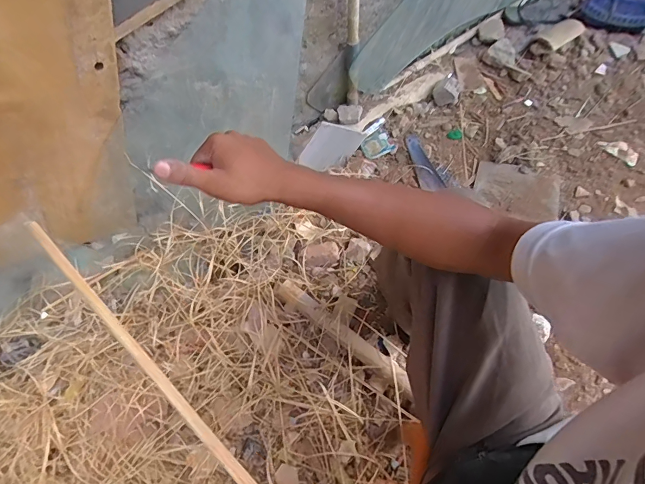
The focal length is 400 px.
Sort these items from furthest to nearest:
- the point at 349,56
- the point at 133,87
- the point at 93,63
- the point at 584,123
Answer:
the point at 584,123 > the point at 349,56 > the point at 133,87 > the point at 93,63

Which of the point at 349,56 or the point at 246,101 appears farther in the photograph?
the point at 349,56

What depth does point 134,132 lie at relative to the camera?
0.882 m

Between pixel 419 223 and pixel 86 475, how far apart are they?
0.760 metres

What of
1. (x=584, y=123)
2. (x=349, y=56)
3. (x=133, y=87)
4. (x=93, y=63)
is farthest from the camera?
(x=584, y=123)

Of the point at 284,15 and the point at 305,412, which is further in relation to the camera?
the point at 284,15

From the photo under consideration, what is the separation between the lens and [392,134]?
3.896 ft

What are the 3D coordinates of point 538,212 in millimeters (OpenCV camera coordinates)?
(573, -78, 1070)

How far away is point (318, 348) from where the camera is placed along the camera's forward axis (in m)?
0.864

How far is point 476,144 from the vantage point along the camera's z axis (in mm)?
1197

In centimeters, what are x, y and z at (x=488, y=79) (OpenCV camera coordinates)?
(53.8, -52.6, 130.8)

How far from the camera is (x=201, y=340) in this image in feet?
2.866

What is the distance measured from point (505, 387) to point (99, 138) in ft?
2.875

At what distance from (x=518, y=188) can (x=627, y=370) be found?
887 millimetres

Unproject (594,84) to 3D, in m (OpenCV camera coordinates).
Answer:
(0.874, -0.505, 1.300)

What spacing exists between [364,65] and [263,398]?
92.5 cm

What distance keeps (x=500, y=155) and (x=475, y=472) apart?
3.004ft

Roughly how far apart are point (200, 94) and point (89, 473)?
2.556ft

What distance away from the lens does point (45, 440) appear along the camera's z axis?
30.26 inches

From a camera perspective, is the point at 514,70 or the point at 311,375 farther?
the point at 514,70

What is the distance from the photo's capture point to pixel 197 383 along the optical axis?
0.835 metres

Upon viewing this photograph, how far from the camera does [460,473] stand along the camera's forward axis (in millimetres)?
450

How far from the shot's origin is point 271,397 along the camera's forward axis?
2.625 ft
